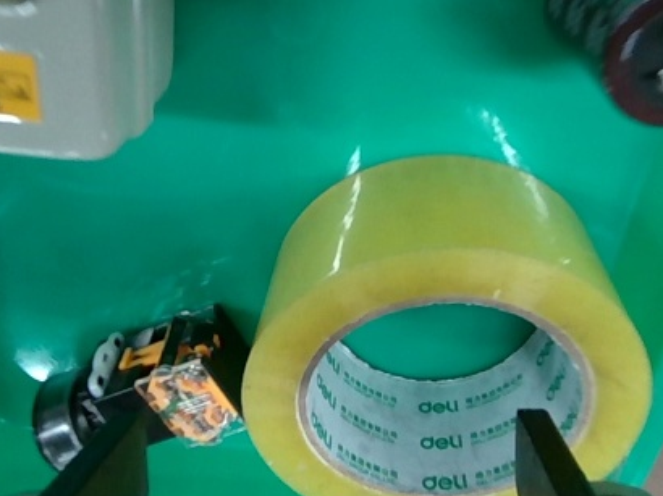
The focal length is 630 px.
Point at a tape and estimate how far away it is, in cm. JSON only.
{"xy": [398, 454], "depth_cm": 20.1}
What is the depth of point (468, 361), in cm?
23.1
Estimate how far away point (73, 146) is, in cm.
13.0
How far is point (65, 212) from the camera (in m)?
0.20
